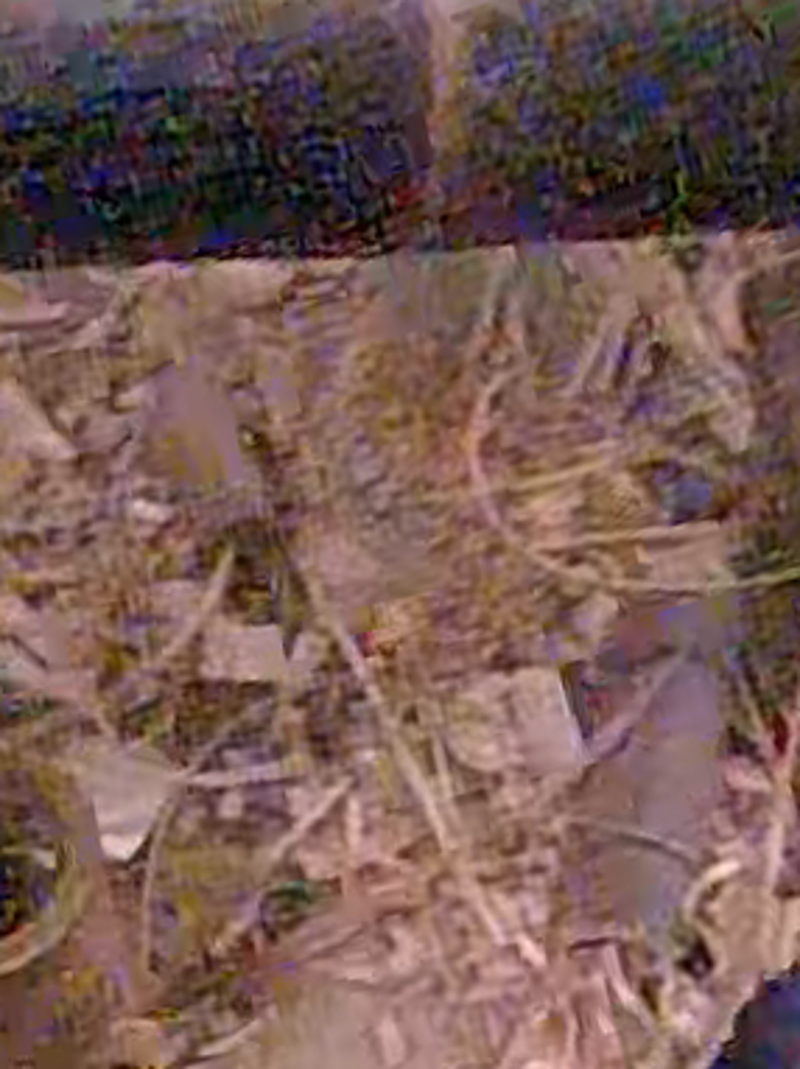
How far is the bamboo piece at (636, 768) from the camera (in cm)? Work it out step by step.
Opposite edges: (658, 600), (638, 934)
Physical span ~ 13.0 cm
Span in the image = sqrt((658 - 638)**2 + (934 - 600)**2) = 335 px
Focal length ~ 1910 px
Distance = focal length * physical span / span in the image = 1910 * 13.0 / 335 = 74.1 cm
